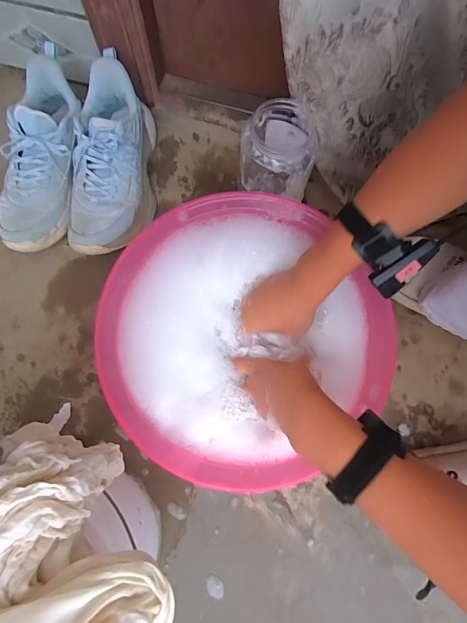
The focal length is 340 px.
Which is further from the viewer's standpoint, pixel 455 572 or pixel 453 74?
pixel 453 74

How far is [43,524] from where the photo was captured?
188 mm

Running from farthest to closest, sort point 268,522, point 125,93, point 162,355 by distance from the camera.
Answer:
1. point 125,93
2. point 268,522
3. point 162,355

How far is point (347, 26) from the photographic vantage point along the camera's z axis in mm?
348

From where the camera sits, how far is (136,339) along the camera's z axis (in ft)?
1.306

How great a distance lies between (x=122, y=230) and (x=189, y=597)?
49.7cm

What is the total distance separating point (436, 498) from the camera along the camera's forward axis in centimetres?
23.1

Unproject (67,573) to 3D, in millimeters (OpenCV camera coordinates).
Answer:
(-90, 142, 182)

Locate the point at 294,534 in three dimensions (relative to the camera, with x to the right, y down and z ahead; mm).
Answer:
(81, 298, 450)

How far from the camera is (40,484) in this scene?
19.5 cm

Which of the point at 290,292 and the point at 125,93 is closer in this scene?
the point at 290,292

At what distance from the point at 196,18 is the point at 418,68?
0.310 meters

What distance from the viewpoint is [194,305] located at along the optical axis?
16.53 inches

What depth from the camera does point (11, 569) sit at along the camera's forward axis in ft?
0.585

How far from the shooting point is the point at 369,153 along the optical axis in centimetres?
46.9

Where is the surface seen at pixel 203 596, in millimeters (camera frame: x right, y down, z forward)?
(-38, 357, 423)

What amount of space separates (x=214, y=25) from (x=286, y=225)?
30.7 cm

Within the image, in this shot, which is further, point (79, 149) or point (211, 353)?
point (79, 149)

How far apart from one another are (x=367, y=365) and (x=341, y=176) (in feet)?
0.978

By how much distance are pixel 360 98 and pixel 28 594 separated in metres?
0.537

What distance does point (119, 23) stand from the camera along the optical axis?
46.3 cm

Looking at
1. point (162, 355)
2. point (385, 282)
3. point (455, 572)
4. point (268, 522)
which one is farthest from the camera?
point (268, 522)

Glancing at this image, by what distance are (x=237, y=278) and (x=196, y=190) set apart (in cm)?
21.8
